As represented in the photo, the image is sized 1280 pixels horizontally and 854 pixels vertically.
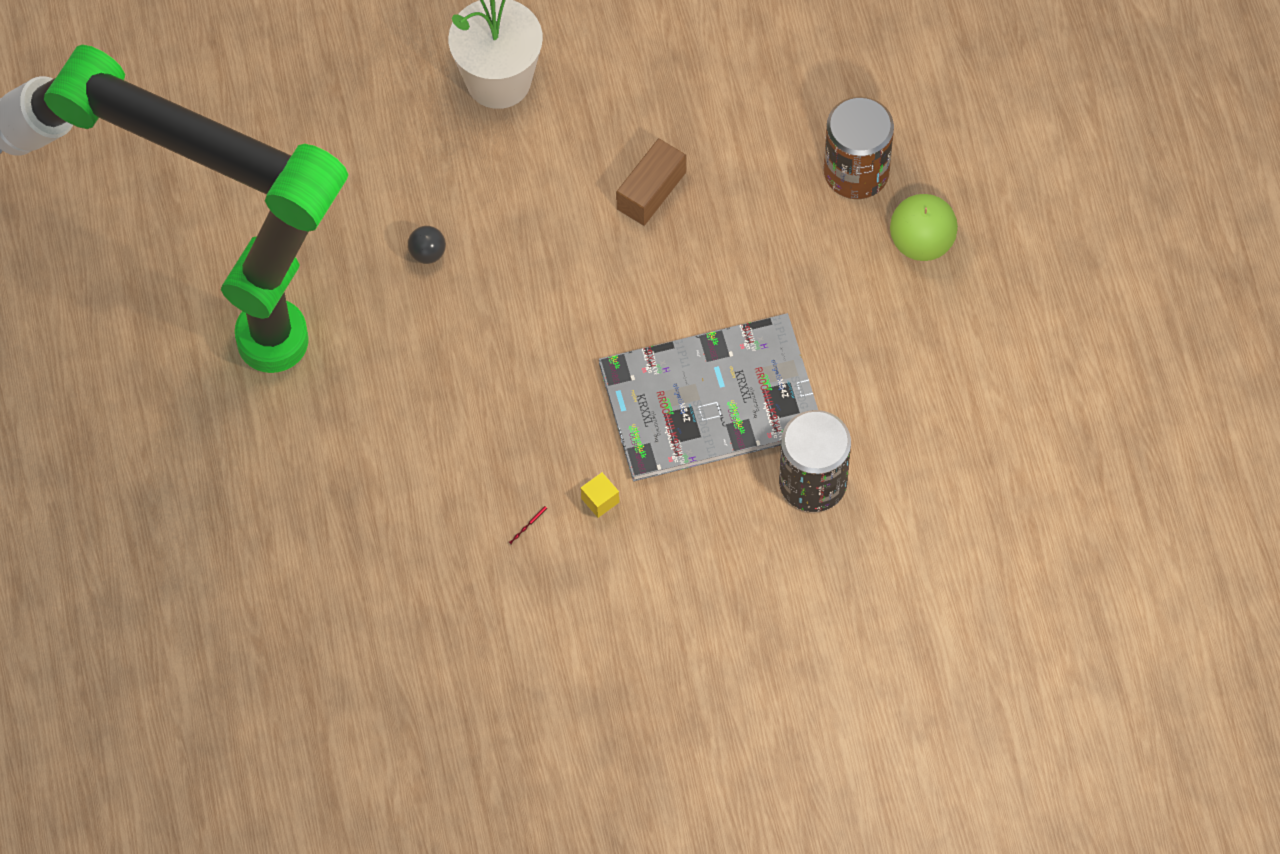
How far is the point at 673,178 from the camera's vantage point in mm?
4667

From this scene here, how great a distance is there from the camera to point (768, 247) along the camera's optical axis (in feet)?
15.284

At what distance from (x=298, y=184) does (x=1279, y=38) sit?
1.237m

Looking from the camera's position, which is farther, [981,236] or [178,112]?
[981,236]

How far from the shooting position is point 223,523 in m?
4.521

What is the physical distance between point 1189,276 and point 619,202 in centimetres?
63.7

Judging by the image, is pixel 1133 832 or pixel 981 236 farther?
pixel 981 236

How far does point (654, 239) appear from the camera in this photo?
4.664m

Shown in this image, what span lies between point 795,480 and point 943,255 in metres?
0.359

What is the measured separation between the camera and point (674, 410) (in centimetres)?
456.0

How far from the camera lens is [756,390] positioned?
179.91 inches

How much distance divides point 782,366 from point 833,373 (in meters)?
0.058

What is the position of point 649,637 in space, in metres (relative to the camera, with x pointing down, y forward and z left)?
(0.224, 4.462, -0.010)

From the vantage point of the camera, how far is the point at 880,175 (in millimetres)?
4647

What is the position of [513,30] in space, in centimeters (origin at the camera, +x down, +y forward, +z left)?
(-44.2, 467.0, 14.1)

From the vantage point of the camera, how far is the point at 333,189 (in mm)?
4197
